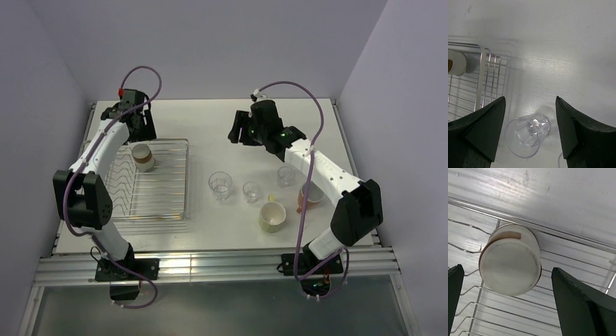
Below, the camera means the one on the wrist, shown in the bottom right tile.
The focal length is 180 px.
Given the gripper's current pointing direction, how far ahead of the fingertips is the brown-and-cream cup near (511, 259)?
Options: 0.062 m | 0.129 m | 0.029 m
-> 0.029 m
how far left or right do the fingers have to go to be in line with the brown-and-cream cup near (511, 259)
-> 0.002 m to the right
